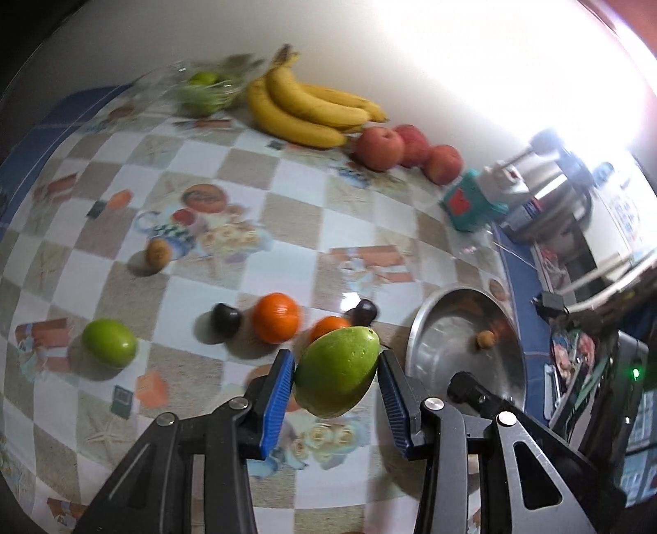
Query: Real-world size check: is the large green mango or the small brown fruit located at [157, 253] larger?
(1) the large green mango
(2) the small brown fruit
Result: (1) the large green mango
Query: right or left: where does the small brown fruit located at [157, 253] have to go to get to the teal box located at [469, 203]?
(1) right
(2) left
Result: (1) right
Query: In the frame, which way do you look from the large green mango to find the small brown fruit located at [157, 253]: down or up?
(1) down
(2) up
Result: (2) up
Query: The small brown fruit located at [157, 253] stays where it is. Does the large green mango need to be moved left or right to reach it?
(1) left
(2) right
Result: (1) left
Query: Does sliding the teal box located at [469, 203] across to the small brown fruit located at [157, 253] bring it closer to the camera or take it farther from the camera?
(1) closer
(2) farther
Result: (1) closer
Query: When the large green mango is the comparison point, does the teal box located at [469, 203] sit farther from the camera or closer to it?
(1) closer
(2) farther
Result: (2) farther
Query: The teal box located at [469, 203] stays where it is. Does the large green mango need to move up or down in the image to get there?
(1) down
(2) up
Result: (2) up
